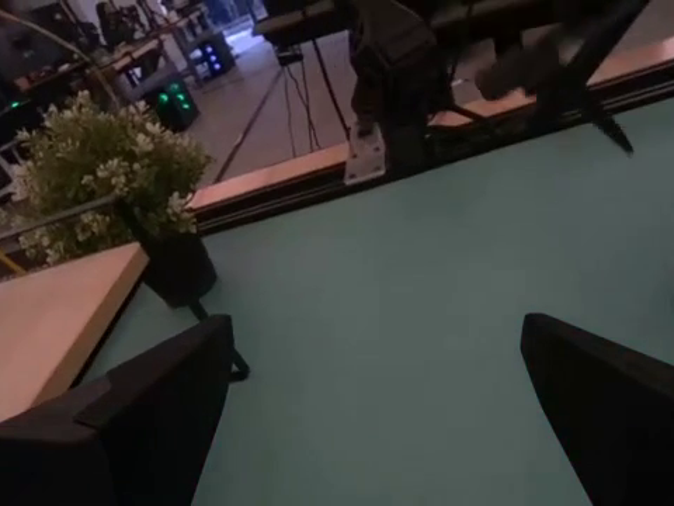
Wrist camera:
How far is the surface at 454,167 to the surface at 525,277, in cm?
19.8cm
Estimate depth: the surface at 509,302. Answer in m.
0.333m
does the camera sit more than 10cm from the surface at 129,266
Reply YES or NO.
YES
